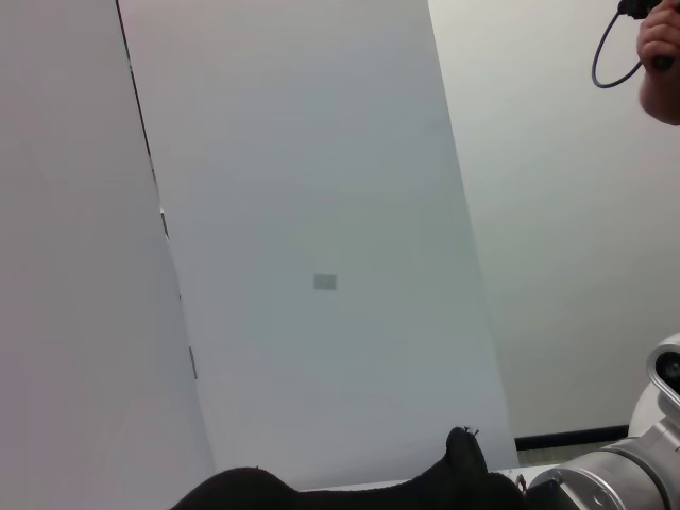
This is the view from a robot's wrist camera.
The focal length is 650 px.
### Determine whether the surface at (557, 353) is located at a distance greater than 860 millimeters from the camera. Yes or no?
Yes

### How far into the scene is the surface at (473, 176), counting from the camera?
1804 millimeters

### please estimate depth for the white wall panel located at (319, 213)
855 millimeters

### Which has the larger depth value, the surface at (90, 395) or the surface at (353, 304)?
The surface at (353, 304)

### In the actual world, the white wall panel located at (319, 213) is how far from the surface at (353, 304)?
130 millimeters

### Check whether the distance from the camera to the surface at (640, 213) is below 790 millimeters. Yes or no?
No

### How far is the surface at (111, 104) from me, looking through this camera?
810 millimeters

